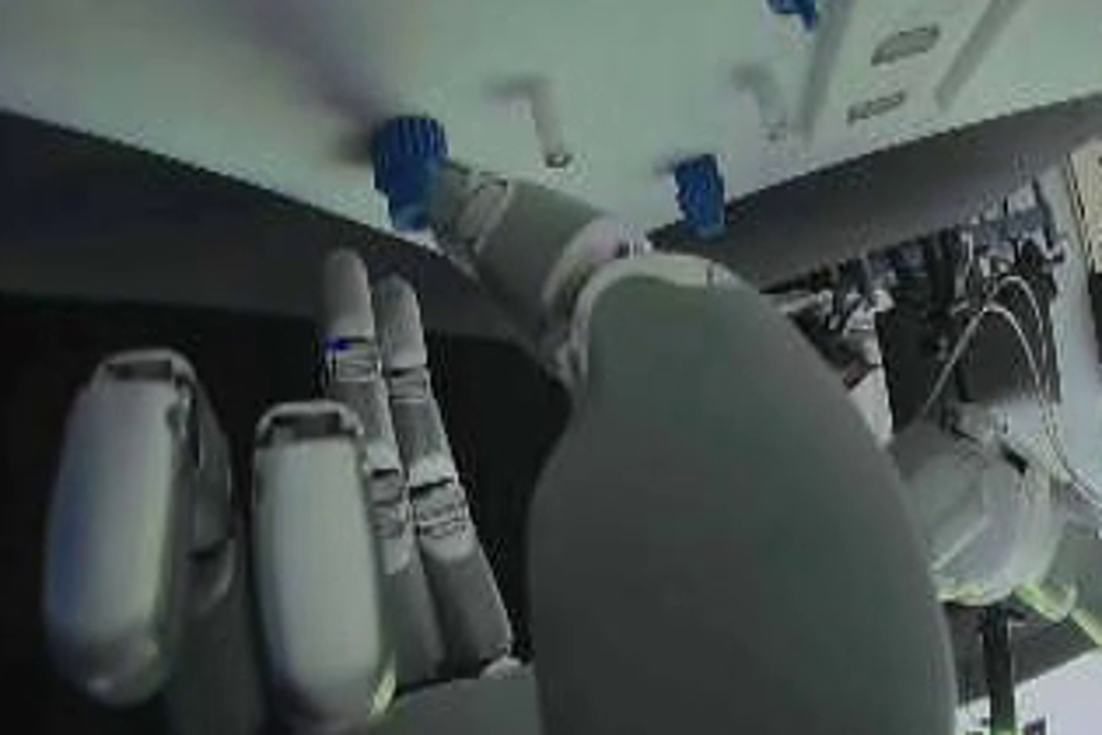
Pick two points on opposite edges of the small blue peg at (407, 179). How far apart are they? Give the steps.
True span ≈ 2.7 cm
Endpoints: (407, 117), (407, 229)
Span in pixels = 229 - 117 = 112 px
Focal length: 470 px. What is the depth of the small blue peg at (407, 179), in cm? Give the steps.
Distance = focal length * true span / span in pixels = 470 * 2.7 / 112 = 11.3 cm
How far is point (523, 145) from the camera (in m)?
0.152
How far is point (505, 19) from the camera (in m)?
0.097
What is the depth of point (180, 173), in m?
0.106
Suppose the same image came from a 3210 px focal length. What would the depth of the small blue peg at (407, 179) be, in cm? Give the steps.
Distance = focal length * true span / span in pixels = 3210 * 2.7 / 112 = 77.4 cm
